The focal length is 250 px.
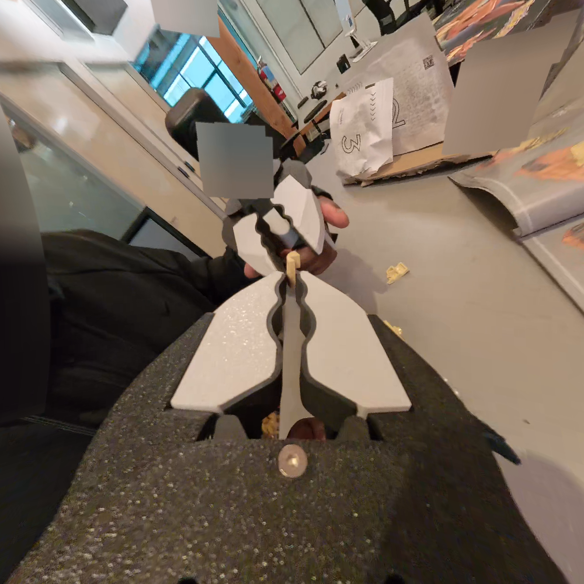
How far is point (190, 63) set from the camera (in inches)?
159.30

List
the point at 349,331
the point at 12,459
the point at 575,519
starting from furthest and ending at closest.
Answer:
the point at 12,459 > the point at 575,519 > the point at 349,331

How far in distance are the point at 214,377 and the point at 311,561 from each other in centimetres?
4.5

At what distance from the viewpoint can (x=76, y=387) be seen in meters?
0.20

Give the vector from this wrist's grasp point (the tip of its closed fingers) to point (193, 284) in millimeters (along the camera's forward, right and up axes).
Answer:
(250, -158, 3)

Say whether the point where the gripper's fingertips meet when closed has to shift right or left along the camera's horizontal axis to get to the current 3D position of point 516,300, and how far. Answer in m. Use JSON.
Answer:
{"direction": "right", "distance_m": 0.161}

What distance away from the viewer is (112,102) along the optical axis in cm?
255.1

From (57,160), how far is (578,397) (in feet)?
9.96

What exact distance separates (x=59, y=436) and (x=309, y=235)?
0.23 meters

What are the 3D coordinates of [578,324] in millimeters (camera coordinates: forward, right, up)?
(147, 173, -20)

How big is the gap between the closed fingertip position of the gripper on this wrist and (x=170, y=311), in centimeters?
22.7

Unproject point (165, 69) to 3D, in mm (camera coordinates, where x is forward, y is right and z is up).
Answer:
(3840, -1985, 3487)

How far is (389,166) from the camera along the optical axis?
0.40 metres

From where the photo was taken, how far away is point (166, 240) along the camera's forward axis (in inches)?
31.41

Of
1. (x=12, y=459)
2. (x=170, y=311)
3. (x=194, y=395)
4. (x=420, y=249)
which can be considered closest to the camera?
(x=194, y=395)

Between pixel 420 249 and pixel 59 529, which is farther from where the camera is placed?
pixel 420 249

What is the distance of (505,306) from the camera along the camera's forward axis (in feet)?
0.58

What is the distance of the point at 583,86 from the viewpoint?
247mm

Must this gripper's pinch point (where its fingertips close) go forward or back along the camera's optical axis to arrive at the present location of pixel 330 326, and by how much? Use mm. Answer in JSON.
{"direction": "back", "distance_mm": 54}

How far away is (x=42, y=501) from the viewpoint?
0.491ft

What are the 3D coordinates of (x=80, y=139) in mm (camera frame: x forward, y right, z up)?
(2174, -1875, 1354)

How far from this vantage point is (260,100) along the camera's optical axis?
2.46 metres

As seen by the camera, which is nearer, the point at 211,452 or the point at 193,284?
the point at 211,452

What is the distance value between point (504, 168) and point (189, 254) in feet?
2.66

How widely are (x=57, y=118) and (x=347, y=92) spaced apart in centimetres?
290.7

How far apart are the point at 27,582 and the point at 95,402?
0.700ft

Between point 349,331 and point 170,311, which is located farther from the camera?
point 170,311
